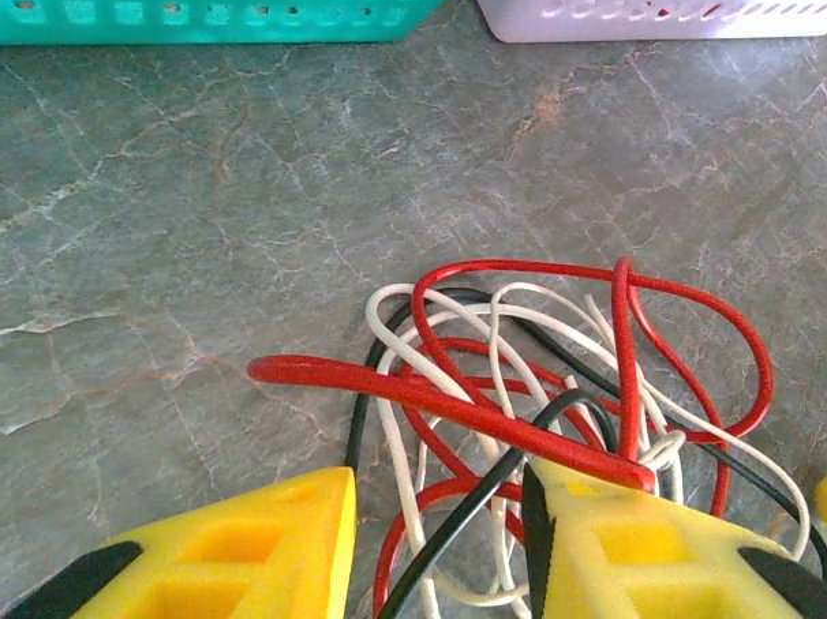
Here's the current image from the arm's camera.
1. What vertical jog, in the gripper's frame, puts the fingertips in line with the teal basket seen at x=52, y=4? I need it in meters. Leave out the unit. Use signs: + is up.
0.079
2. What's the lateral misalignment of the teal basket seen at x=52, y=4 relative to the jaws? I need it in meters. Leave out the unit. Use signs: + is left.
0.090
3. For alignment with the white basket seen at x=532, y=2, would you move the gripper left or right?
right
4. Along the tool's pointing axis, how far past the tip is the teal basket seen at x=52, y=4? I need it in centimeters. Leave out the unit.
7.1
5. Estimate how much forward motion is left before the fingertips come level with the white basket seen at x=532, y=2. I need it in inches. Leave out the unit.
5.7
